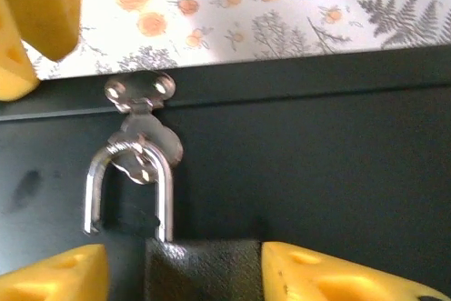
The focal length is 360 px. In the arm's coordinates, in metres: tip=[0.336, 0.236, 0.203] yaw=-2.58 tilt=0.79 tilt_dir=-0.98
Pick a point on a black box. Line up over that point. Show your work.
Black box: at (323, 151)
Spot straight below the gripper: (184, 259)
Offset right in the picture ≈ 0.044 m
Offset up in the picture ≈ 0.030 m
Picture right, in the arm's axes = (cos(yaw), sin(yaw)) = (cos(-2.58), sin(-2.58)) = (-0.846, -0.533)
Picture up, in the arm's axes = (-sin(yaw), cos(yaw)) = (0.533, -0.846)
Move = offset right * picture right + offset up * picture up = 0.044 * (-0.846, -0.533) + 0.030 * (0.533, -0.846) = (-0.021, -0.049) m
Goal = tip + move = (0.336, 0.236) + (-0.021, -0.049) = (0.315, 0.187) m
Length of the move = sqrt((-0.021)^2 + (-0.049)^2) = 0.053 m
Lined up before moving (within 0.02 m)? 0.053 >= 0.02, so no
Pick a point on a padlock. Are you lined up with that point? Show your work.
Padlock: at (203, 286)
Spot straight below the gripper: (184, 259)
Offset right in the picture ≈ 0.005 m
Offset up in the picture ≈ -0.007 m
Picture right, in the arm's axes = (cos(yaw), sin(yaw)) = (cos(-2.58), sin(-2.58)) = (-0.846, -0.533)
Picture up, in the arm's axes = (-sin(yaw), cos(yaw)) = (0.533, -0.846)
Move = offset right * picture right + offset up * picture up = 0.005 * (-0.846, -0.533) + (-0.007) * (0.533, -0.846) = (-0.008, 0.003) m
Goal = tip + move = (0.336, 0.236) + (-0.008, 0.003) = (0.328, 0.239) m
Length of the move = sqrt((-0.008)^2 + 0.003^2) = 0.009 m
Lined up (within 0.02 m)? 0.009 < 0.02, so yes
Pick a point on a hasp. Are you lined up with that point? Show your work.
Hasp: at (142, 98)
Spot straight below the gripper: (184, 259)
Offset right in the picture ≈ -0.013 m
Offset up in the picture ≈ 0.049 m
Picture right, in the arm's axes = (cos(yaw), sin(yaw)) = (cos(-2.58), sin(-2.58)) = (-0.846, -0.533)
Picture up, in the arm's axes = (-sin(yaw), cos(yaw)) = (0.533, -0.846)
Move = offset right * picture right + offset up * picture up = -0.013 * (-0.846, -0.533) + 0.049 * (0.533, -0.846) = (0.037, -0.035) m
Goal = tip + move = (0.336, 0.236) + (0.037, -0.035) = (0.373, 0.201) m
Length of the move = sqrt(0.037^2 + (-0.035)^2) = 0.051 m
Lined up (within 0.02 m)? 0.051 >= 0.02, so no
